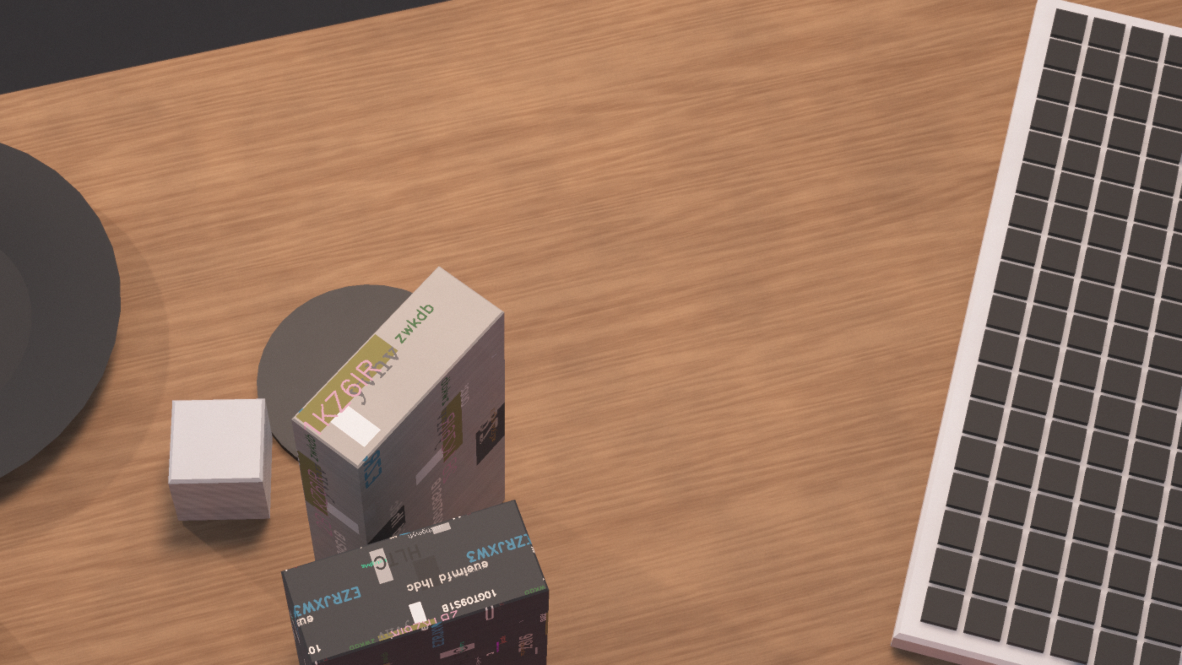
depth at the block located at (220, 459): 1066 mm
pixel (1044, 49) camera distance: 1217 mm
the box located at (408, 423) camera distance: 938 mm
